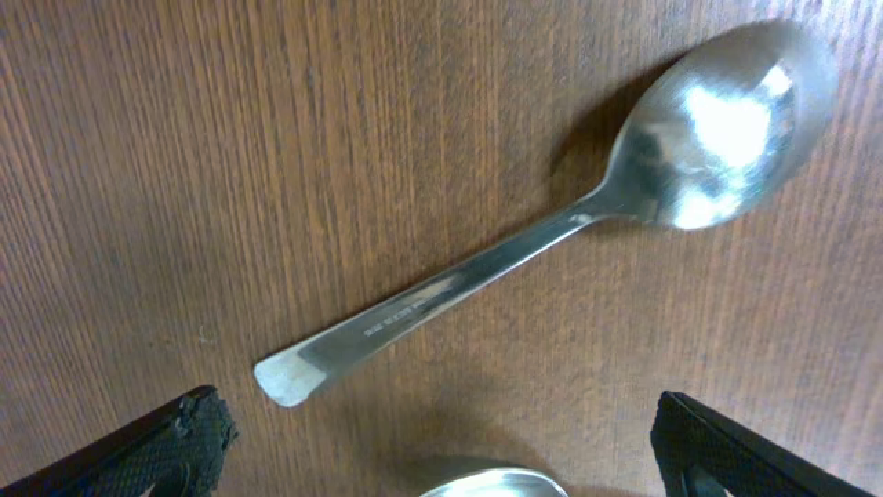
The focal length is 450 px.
**Question:** How far do the fingertips need to slide left or right to match up with the spoon @ (722, 130)? Give it in cm.
**Answer:** 6.9 cm to the right.

**Question:** Relative to my fingertips, how far to the side is the utensil @ (501, 476)? Give it in cm.
**Answer:** 2.2 cm to the right.

**Question:** how far forward must the claw go to be level with the spoon @ (722, 130)
Give it in cm.
**Answer:** About 3.8 cm.

**Question:** To aim at the spoon @ (722, 130), must I shift up or down in what my camera sees?
**Answer:** Up.

